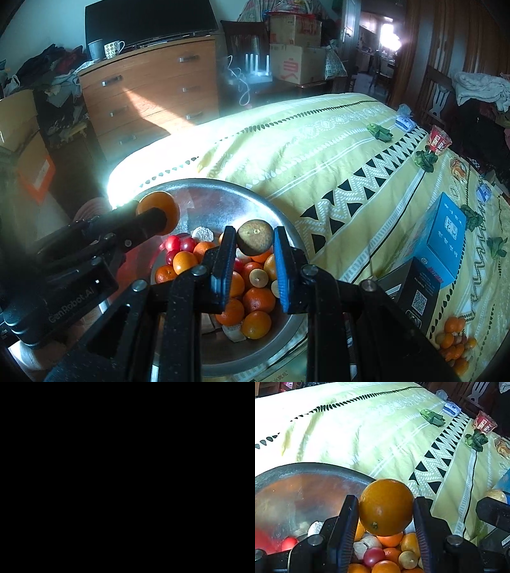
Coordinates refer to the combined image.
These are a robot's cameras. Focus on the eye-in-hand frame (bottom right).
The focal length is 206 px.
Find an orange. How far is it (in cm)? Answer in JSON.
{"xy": [385, 507], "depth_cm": 11.1}
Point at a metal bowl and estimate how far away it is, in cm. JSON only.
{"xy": [255, 490], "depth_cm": 17.4}
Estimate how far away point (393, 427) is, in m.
0.639
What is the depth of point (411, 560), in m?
0.235
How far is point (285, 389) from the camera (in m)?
1.151
